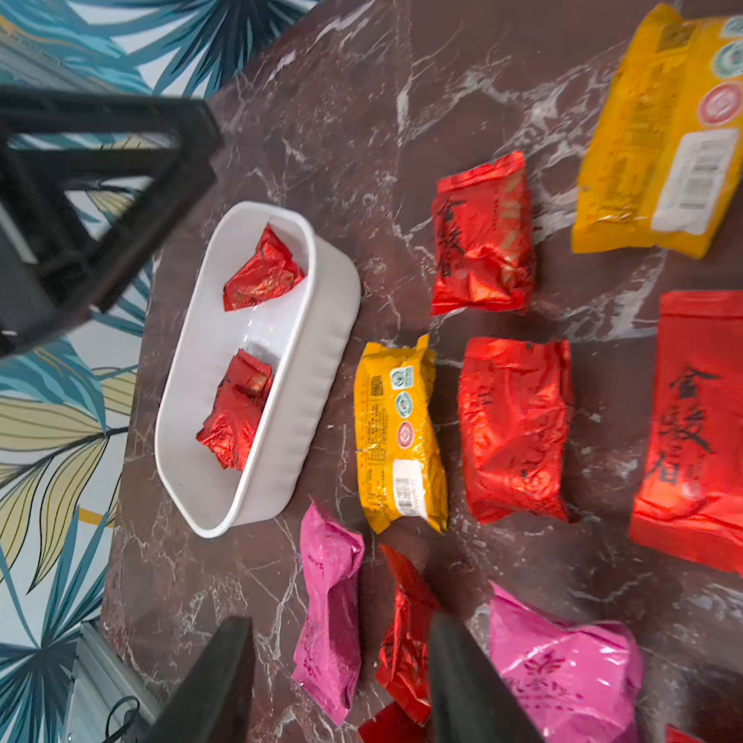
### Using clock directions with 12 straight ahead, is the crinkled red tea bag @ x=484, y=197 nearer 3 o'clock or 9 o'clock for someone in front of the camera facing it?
9 o'clock

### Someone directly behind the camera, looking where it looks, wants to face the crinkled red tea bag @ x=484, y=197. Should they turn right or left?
Right

